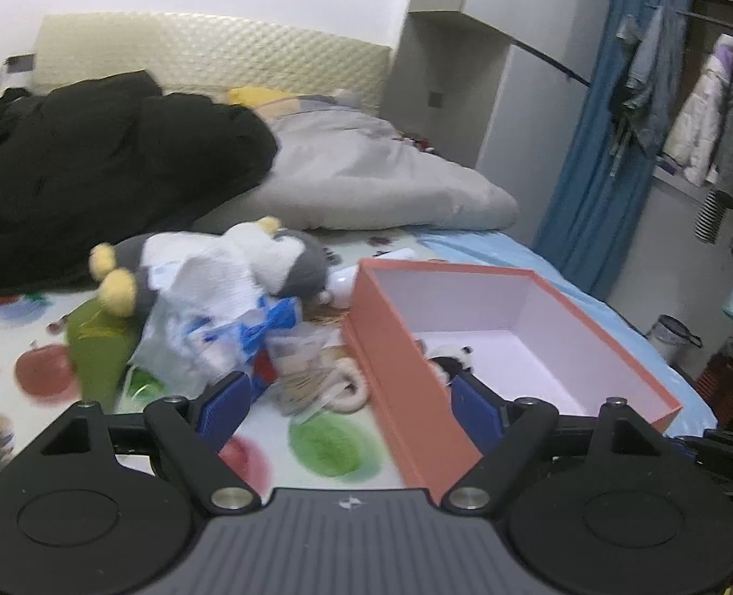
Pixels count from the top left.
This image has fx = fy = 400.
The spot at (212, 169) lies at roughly 0.57 m from the camera.
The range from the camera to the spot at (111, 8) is 1.22 m.
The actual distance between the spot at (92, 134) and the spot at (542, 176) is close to 2.35 m.
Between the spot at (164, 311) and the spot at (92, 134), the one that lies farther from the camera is the spot at (92, 134).
